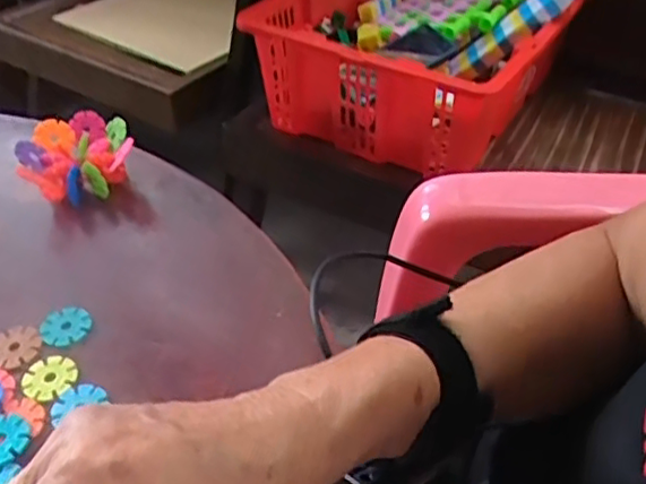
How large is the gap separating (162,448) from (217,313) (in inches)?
9.45

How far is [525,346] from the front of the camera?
0.299 meters

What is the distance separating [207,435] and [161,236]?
0.309 metres

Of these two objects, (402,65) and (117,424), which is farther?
(402,65)

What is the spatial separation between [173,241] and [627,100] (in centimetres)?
74.4

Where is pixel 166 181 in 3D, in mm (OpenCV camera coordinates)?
(-121, -47, 557)

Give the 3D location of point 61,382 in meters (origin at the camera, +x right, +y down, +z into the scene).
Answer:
(-0.154, 0.083, 0.425)

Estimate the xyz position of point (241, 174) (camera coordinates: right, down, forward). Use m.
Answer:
(-0.112, -0.093, 0.981)

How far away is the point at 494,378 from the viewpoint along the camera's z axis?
290 millimetres

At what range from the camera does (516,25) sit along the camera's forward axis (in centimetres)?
85.8

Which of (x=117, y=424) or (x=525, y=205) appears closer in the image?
(x=117, y=424)

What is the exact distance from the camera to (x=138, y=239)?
52.1 cm

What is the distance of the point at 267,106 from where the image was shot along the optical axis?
93.1 cm

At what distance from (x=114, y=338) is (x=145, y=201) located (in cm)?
13.2

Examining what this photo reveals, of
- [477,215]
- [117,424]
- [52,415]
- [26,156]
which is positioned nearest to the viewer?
[117,424]

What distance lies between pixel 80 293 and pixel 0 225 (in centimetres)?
9.7

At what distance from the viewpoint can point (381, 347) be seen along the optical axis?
27.6 cm

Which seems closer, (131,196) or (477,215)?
(477,215)

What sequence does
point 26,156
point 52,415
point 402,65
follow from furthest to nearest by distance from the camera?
1. point 402,65
2. point 26,156
3. point 52,415

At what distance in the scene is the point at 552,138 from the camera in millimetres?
967

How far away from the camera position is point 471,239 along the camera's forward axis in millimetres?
489

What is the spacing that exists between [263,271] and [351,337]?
0.630m

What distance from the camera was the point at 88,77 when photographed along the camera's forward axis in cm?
110.3
